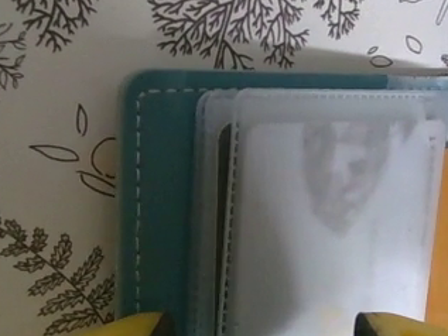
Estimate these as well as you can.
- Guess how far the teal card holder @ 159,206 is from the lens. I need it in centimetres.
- Approximately 9.8 centimetres.
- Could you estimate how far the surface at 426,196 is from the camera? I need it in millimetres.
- I'd estimate 118 millimetres.
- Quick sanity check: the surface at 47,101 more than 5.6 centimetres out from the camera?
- yes
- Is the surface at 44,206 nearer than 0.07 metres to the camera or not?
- no
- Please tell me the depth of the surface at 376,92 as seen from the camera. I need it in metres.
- Looks like 0.108 metres.
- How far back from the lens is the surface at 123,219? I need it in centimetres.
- Somewhere near 9.9 centimetres.
